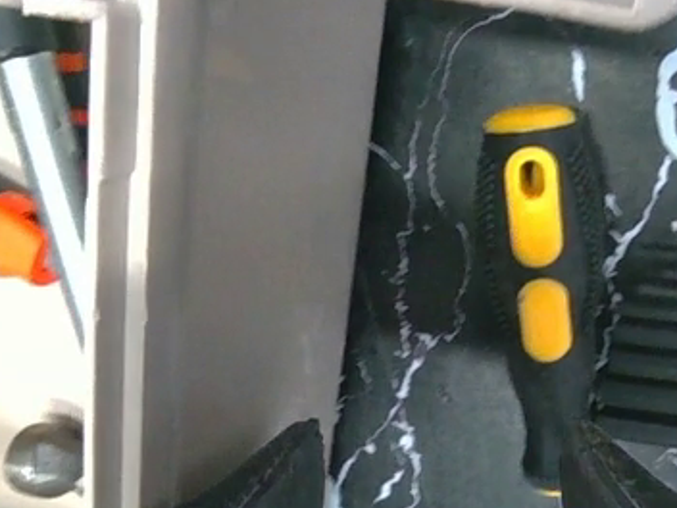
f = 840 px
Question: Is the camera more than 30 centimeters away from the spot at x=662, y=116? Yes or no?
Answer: no

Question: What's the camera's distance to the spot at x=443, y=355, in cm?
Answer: 19.9

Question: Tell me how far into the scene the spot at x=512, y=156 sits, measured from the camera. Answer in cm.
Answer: 15.9

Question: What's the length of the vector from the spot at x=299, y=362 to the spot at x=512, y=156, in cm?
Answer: 5.7

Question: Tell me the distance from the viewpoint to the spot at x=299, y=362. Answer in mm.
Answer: 161

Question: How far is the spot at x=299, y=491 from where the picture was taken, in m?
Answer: 0.119

